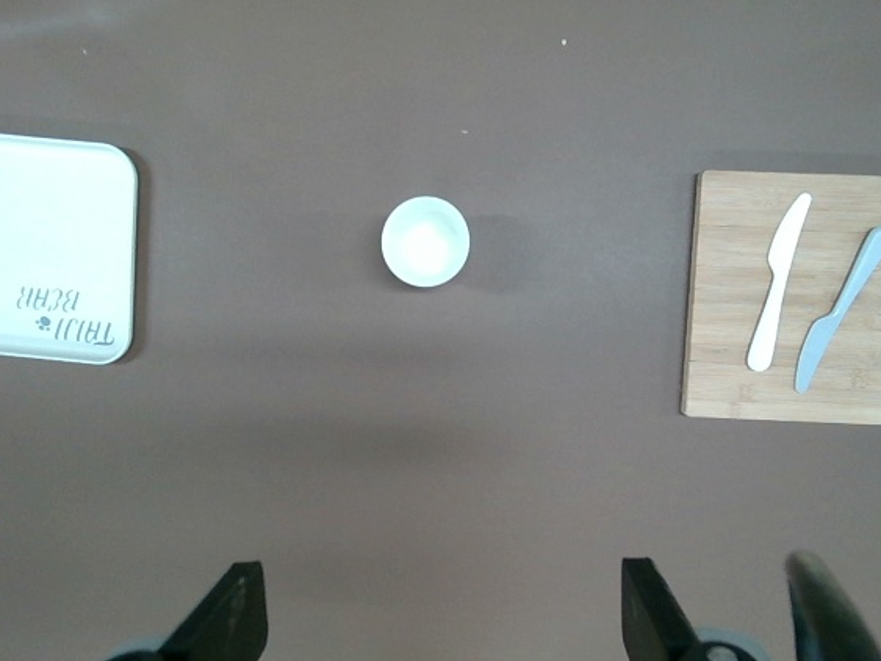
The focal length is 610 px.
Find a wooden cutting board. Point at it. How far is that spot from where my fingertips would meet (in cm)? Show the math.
Where the fingertips would meet: at (442, 567), depth ≈ 16.4 cm
Wooden cutting board: at (880, 375), depth ≈ 58.9 cm
Ahead = object depth − fingertip depth = 58.9 − 16.4 = 42.5 cm
Right of the fingertips ≈ 40.1 cm
Down from the fingertips ≈ -3.2 cm
Distance = √(ahead² + right² + down²) = √(42.5² + 40.1² + (-3.2)²) = 58.5 cm
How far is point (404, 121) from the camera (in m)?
0.59
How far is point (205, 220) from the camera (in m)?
0.61
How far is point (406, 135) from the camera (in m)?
0.59
